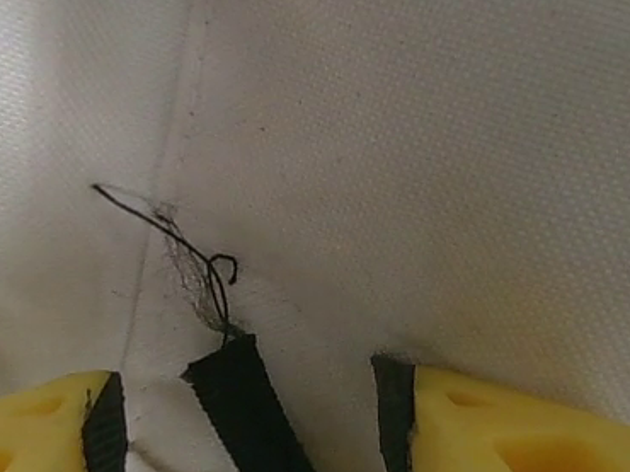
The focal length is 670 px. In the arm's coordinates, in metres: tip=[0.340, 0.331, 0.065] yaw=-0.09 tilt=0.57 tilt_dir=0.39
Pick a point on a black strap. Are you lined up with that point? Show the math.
Black strap: pixel (276, 462)
Spot straight below the gripper: (248, 393)
Offset right in the image ≈ 0.003 m
Offset up in the image ≈ -0.012 m
Image right, in the arm's axes = (cos(yaw), sin(yaw)) = (cos(-0.09), sin(-0.09)) = (0.996, -0.090)
Image up, in the arm's axes = (-sin(yaw), cos(yaw)) = (0.090, 0.996)
Move = offset right × image right + offset up × image up = 0.003 × (0.996, -0.090) + (-0.012) × (0.090, 0.996) = (0.002, -0.012) m
Goal = tip + move = (0.340, 0.331) + (0.002, -0.012) = (0.342, 0.319) m
Distance to move = √(0.002² + (-0.012)²) = 0.012 m
Lined up (within 0.02 m)? 0.012 < 0.02, so yes
